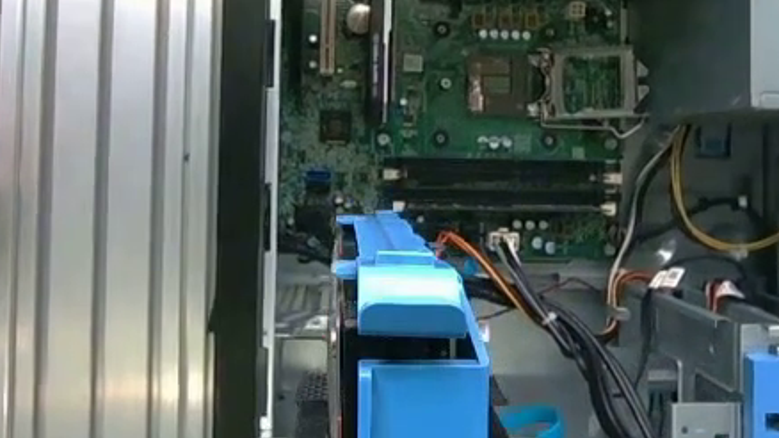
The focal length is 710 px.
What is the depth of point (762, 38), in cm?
34.6
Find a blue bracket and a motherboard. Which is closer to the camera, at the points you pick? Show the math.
Blue bracket: pixel (424, 408), depth ~ 10.9 cm
Motherboard: pixel (463, 79), depth ~ 48.5 cm
Comparison: 10.9 < 48.5
Closer: blue bracket
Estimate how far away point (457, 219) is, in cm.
47.0
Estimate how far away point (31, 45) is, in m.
0.50
